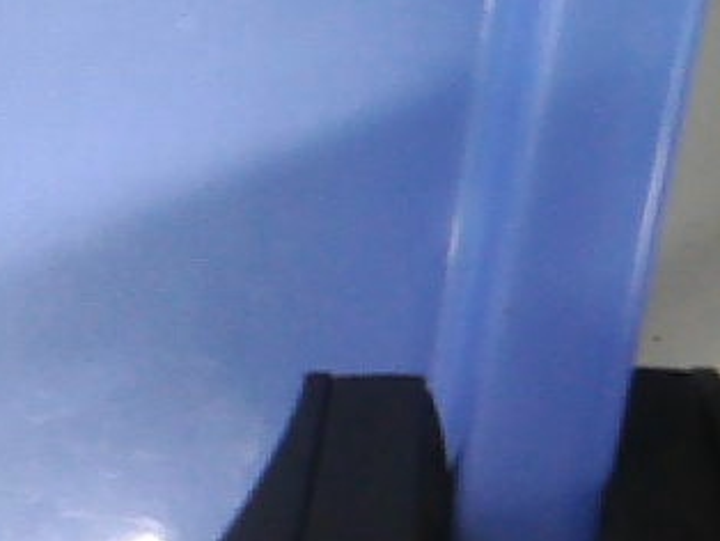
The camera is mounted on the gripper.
The point at 386,461 appears at a camera distance of 0.10 m.
As the crow flies, the point at 374,223 to the point at 386,461 is 0.08 m.
In the real scene, the point at 212,356 and the point at 235,473 are separated by 0.02 m, point to point.
From where the picture was taken, the point at 212,356 is about 0.18 m away.
